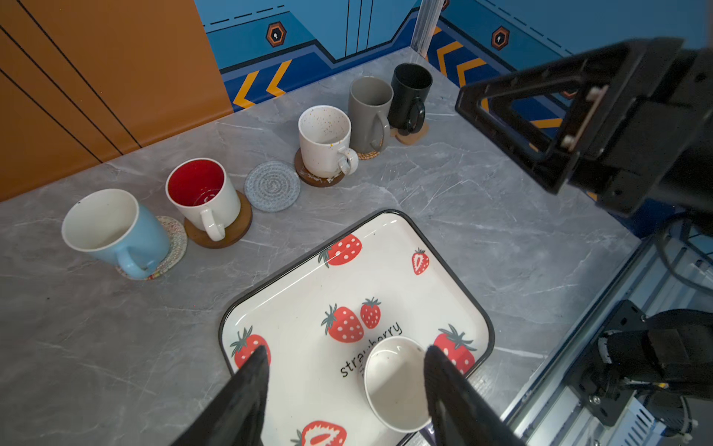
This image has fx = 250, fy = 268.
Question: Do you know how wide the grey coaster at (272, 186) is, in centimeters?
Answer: 10.1 cm.

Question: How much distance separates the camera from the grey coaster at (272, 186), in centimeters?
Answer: 48.0 cm.

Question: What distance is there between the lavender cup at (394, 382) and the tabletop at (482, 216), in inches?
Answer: 13.1 in.

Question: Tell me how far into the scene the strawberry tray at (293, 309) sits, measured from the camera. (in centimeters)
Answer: 38.6 cm.

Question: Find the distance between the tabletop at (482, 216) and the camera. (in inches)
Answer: 19.6 in.

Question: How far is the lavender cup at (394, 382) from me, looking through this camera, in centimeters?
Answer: 34.6 cm.

